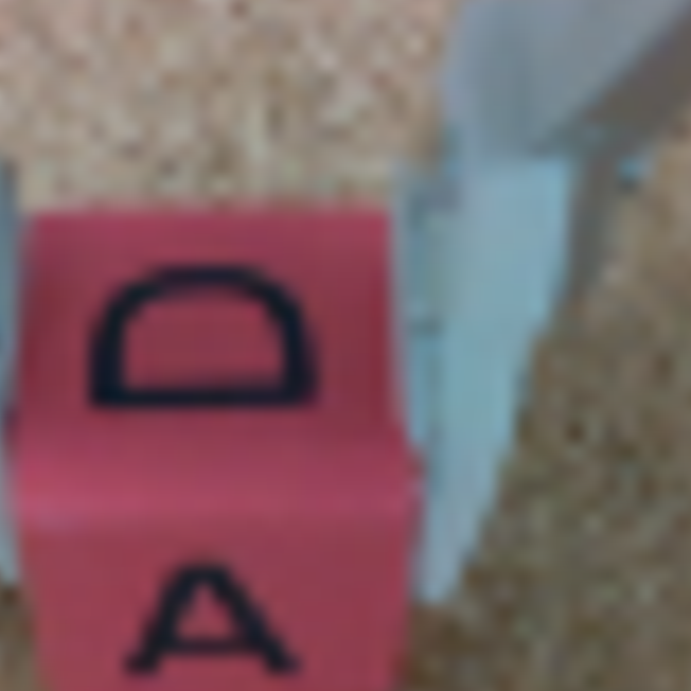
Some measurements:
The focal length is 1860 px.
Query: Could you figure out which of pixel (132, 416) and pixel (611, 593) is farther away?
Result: Pixel (611, 593).
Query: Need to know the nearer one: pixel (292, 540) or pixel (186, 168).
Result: Pixel (292, 540).
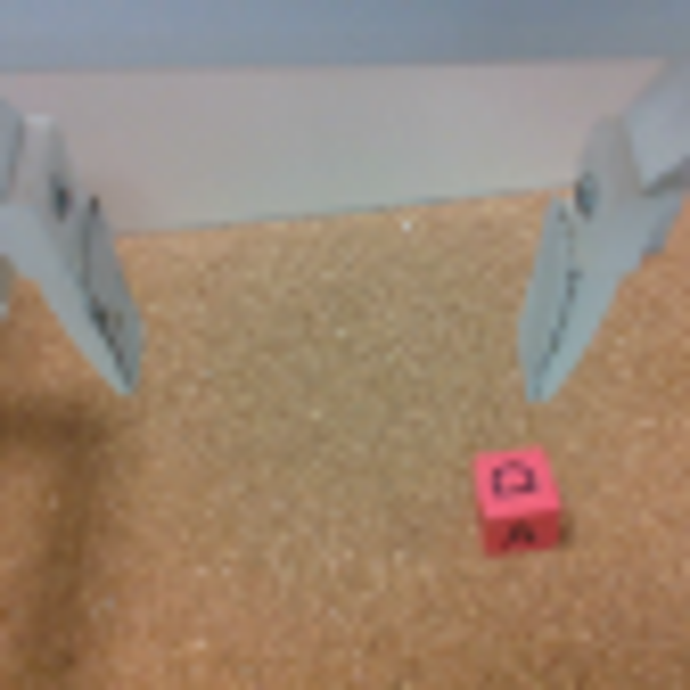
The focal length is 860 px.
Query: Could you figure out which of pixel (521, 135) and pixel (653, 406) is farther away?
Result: Pixel (521, 135).
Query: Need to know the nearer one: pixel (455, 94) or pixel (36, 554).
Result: Pixel (36, 554).
